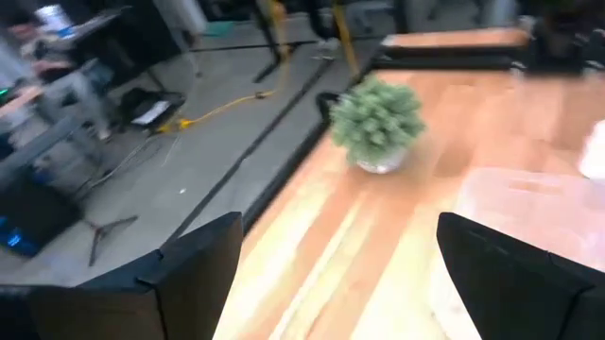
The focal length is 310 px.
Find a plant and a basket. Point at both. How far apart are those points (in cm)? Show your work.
Plant: pixel (379, 123), depth ≈ 45.6 cm
Basket: pixel (539, 204), depth ≈ 40.6 cm
Gap across the image ≈ 23.4 cm
Depth gap = 45.6 − 40.6 = 5.0 cm
Distance = √(gap across the image² + depth gap²) = √(23.4² + 5.0²) = 23.9 cm
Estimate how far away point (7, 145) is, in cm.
266.4
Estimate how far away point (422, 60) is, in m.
0.727
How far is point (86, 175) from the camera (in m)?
3.018
